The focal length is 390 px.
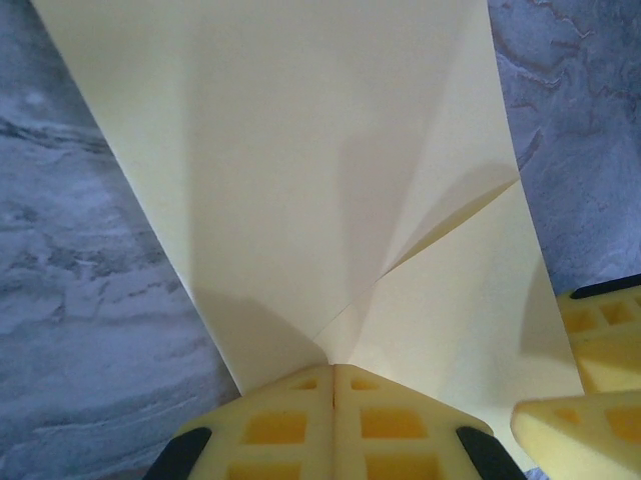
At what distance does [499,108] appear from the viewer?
0.11 metres

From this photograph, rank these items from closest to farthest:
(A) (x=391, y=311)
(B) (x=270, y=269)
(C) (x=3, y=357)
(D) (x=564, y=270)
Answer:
(C) (x=3, y=357) < (B) (x=270, y=269) < (A) (x=391, y=311) < (D) (x=564, y=270)

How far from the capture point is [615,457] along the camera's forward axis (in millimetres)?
91

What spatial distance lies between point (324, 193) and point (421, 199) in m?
0.03

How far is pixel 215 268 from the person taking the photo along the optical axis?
0.07m

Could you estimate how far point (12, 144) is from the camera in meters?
0.05

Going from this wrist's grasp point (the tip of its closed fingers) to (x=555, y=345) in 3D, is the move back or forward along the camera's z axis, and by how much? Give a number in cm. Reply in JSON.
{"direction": "forward", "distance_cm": 3.2}

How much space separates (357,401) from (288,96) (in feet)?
0.19

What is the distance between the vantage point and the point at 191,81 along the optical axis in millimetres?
60

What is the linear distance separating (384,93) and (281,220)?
36 mm

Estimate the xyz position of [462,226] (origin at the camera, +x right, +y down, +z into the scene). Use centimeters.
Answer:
(3.8, -0.4, 10.8)

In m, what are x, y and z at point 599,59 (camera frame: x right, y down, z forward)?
(0.106, -0.070, 0.150)

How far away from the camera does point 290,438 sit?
7.1cm

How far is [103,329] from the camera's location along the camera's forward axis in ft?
0.20

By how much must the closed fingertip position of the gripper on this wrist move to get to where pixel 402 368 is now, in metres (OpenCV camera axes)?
(0.019, -0.001, 0.012)

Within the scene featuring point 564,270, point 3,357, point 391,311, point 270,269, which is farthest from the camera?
point 564,270

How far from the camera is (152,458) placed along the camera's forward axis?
7.0 cm

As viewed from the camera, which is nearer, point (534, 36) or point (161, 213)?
point (161, 213)

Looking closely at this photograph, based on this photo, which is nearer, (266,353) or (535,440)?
(266,353)

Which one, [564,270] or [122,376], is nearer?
[122,376]

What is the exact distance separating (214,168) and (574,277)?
0.605 feet

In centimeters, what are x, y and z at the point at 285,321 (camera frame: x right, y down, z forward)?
(-0.8, 1.7, 8.1)

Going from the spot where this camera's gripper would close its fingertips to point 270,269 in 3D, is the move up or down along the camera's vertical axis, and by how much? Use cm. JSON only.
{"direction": "up", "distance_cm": 2.9}

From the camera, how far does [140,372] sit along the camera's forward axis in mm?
65

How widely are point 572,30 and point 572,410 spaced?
12.2 centimetres

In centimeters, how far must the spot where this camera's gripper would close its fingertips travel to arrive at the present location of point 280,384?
1.8

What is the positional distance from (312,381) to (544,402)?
76 mm
